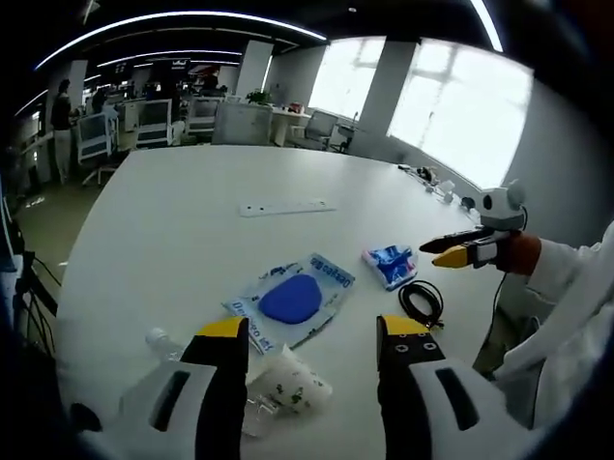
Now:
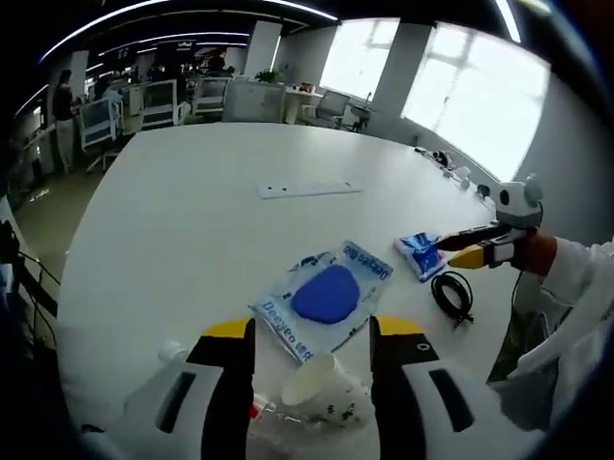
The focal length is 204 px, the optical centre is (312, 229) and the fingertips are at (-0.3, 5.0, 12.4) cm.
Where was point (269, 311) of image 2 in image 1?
[238, 309]
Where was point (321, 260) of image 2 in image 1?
[288, 270]
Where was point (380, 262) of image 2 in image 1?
[343, 271]
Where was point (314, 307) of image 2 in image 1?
[279, 309]
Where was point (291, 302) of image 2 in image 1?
[259, 304]
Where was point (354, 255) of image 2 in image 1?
[319, 266]
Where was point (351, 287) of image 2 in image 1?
[314, 293]
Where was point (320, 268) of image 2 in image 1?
[287, 276]
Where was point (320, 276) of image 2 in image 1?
[286, 283]
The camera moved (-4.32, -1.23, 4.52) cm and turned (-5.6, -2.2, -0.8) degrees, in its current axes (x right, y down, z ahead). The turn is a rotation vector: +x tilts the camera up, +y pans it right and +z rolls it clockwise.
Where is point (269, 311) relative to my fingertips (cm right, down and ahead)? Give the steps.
Same point in image 1: (238, 309)
Lens distortion: too large to triangulate
Depth ≈ 22.3 cm
Right of the camera ≈ -5.1 cm
Down from the camera ≈ 9.7 cm
From the fingertips = (right, down, depth) − fingertips = (-5.1, 9.7, 22.3) − (-0.3, 5.0, 12.4) = (-4.8, 4.7, 9.9) cm
Between the fingers? no
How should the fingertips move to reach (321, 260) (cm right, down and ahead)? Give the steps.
Same point in image 1: (288, 270)
Lens distortion: small
Corrected for the turn = (288, 270) rotated by (5.6, 2.2, 0.8) degrees = (296, 249)
Shift in x = 296 − 321 = -25 px
Pixels from centre = 296 − 312 = -16 px
Depth = (focal length × move right − pixels from centre × move ahead) ÷ shift = (204 × (-4.32) − (-16) × 4.52) ÷ (-25) = (-881.28 − (-72.32)) ÷ (-25) = -808.96 ÷ (-25) = 32.4 cm
Right of the camera = (x − centre x) × depth ÷ focal length = (321 − 312) × 32.4 ÷ 204 = 1.4 cm
Down from the camera = (y − centre y) × depth ÷ focal length = (260 − 229) × 32.4 ÷ 204 = 4.9 cm
From the fingertips = (right, down, depth) − fingertips = (1.4, 4.9, 32.4) − (-0.3, 5.0, 12.4) = (1.7, -0.1, 20.0) cm
Between the fingers? no
